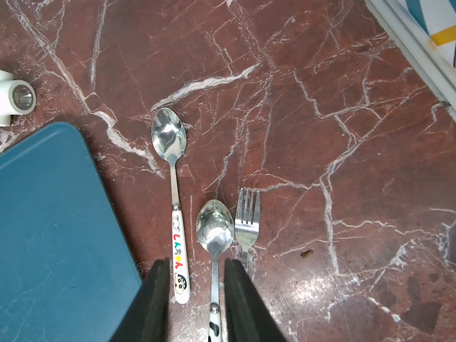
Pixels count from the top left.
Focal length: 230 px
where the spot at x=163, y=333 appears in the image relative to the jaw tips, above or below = Below.
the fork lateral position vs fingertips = Right 51 mm.
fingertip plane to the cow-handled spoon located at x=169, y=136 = 156 mm.
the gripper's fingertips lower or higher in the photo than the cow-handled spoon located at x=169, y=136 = Lower.
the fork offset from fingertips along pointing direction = 119 mm.
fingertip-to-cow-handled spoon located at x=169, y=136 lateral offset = Left 29 mm.
